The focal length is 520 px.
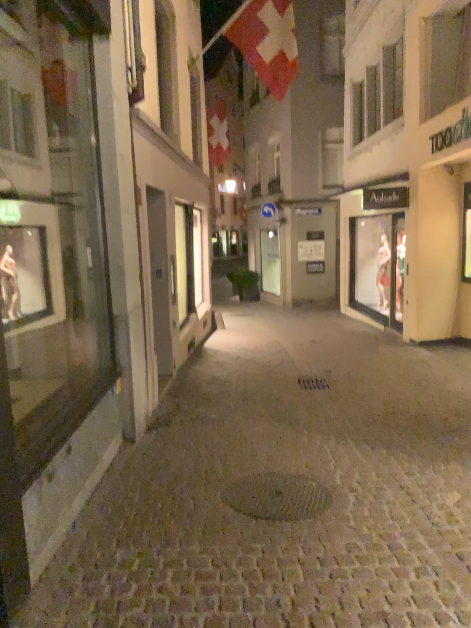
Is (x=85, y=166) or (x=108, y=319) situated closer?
(x=85, y=166)

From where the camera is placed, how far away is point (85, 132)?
3.95 meters

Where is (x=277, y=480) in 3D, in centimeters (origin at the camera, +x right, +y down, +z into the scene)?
(29, 118, 358)

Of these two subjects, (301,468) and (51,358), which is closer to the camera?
(301,468)

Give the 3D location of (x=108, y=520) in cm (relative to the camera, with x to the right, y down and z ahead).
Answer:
(-73, 123, 303)

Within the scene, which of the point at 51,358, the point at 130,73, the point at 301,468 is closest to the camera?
the point at 301,468

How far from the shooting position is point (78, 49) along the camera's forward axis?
12.7ft

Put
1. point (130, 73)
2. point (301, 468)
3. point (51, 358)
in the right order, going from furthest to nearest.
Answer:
point (130, 73), point (51, 358), point (301, 468)

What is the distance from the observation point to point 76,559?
2.63 meters

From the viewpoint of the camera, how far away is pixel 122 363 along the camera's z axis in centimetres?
441

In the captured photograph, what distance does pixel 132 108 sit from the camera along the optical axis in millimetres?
4535

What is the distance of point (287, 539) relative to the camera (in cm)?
283

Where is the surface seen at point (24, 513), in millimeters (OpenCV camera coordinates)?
(-1025, 1004, 2561)

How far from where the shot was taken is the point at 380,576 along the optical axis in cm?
249

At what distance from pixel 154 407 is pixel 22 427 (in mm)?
2240

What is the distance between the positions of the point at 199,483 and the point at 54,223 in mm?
2001

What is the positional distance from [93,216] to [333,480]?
263 centimetres

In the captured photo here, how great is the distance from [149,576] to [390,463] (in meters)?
2.07

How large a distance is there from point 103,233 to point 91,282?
398 mm

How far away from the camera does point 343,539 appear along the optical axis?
282cm

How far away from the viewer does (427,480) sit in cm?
355

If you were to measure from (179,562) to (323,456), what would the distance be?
5.61 ft
